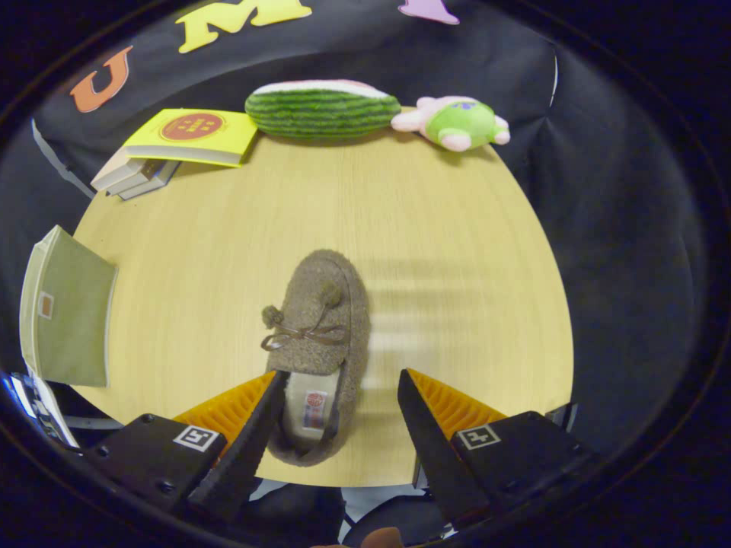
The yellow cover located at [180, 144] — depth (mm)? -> about 310 mm
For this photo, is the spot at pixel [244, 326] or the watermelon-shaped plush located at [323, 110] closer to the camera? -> the spot at pixel [244, 326]
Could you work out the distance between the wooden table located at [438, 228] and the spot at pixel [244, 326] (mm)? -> about 286 mm
